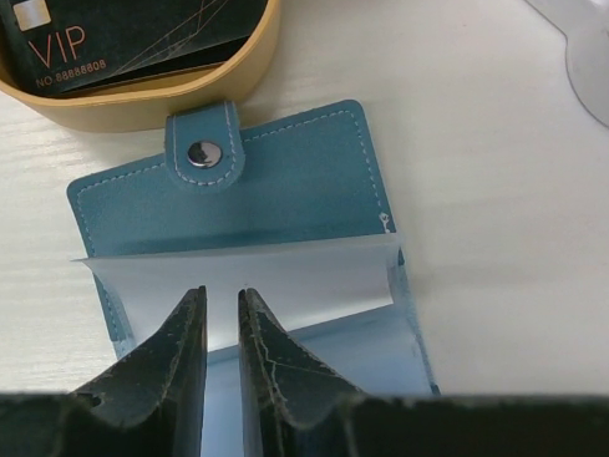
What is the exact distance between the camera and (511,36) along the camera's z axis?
0.670 feet

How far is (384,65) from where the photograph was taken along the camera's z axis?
201 mm

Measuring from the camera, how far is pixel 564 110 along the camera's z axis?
203 mm

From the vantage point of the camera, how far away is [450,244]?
0.646 feet

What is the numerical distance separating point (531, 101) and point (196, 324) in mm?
151

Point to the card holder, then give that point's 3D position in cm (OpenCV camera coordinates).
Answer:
(262, 186), at (-1.5, -1.4, 18.2)

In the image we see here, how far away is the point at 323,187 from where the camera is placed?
0.183m

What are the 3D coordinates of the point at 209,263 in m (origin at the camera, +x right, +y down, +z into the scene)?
(-0.030, 0.011, 0.165)

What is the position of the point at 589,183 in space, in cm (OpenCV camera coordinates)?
(9.7, -1.5, 20.1)

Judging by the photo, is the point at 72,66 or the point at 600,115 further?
the point at 600,115

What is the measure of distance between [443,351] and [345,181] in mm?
68

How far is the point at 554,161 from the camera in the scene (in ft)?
0.661

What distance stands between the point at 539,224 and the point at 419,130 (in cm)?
5.3

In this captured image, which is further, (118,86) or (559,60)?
(559,60)

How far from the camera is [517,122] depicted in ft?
0.662

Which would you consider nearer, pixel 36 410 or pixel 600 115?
pixel 36 410

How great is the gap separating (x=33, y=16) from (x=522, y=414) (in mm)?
187

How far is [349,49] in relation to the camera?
0.658 ft
